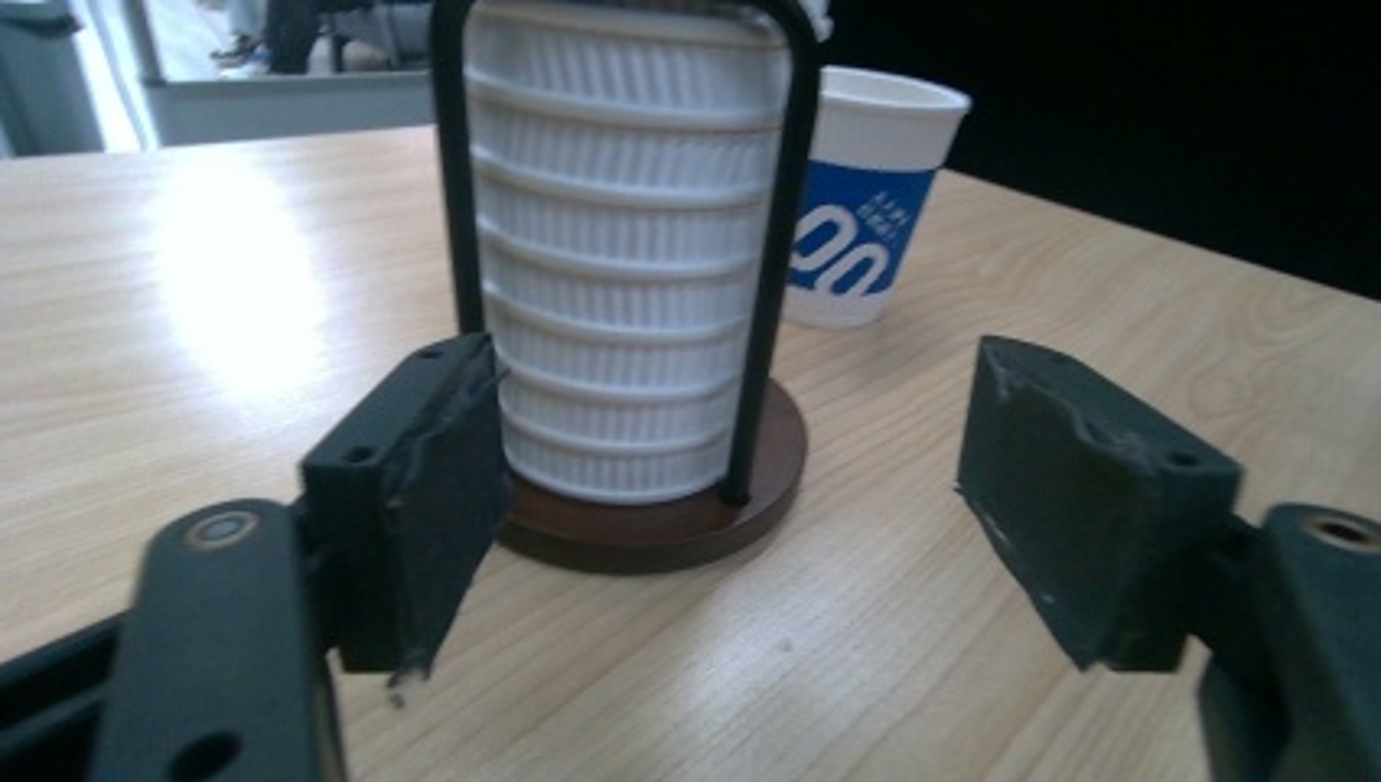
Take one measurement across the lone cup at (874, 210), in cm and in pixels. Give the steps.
Physical span ≈ 10.4 cm
Opposite edges: (855, 325), (897, 78)
Apparent span = √((897 − 855)² + (325 − 78)²) = 251 px
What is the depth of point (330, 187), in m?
0.379
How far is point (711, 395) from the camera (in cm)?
16.5
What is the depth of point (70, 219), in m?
0.314
